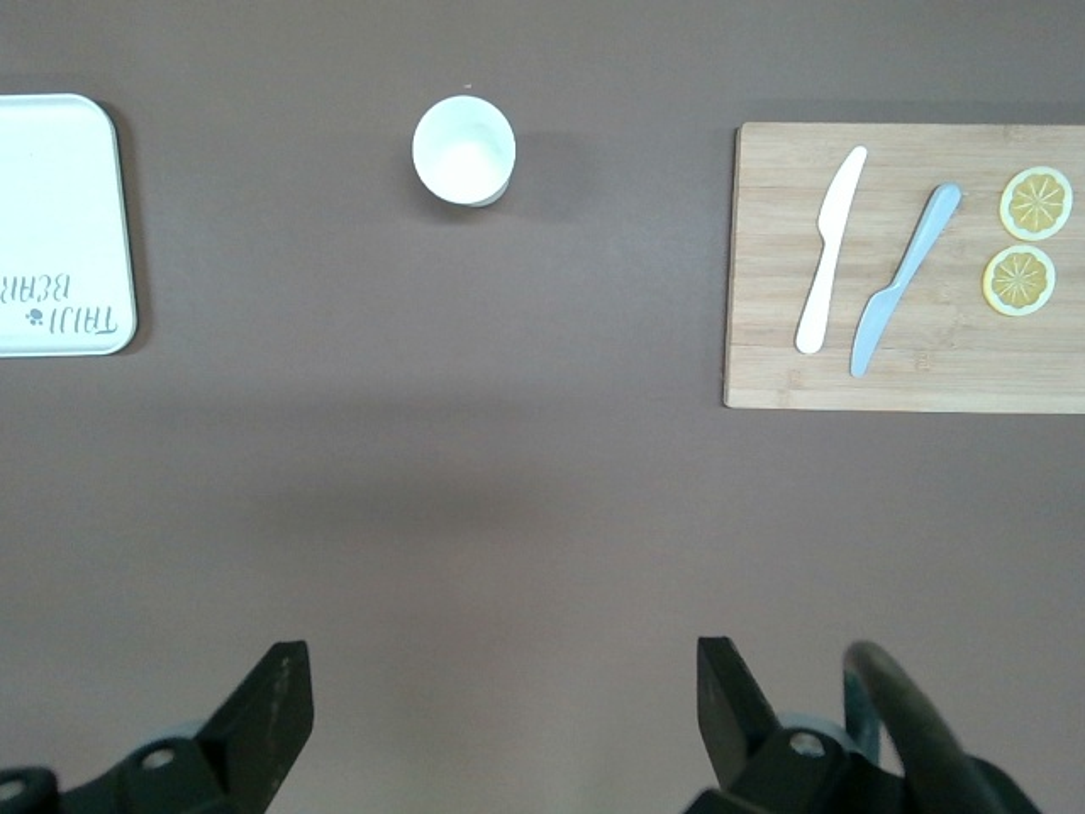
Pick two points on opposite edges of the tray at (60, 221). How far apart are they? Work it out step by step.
Physical span ~ 22.5 cm
Edge pixels: (68, 94), (68, 355)
Span in the image = 355 - 94 = 261 px
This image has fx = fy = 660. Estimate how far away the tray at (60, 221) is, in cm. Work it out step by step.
Depth = focal length * physical span / span in the image = 660 * 22.5 / 261 = 56.9 cm
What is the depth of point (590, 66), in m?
0.549
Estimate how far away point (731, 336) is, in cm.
56.7
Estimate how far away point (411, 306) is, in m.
0.581
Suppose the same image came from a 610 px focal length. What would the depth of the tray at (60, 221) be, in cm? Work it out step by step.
Depth = focal length * physical span / span in the image = 610 * 22.5 / 261 = 52.6 cm
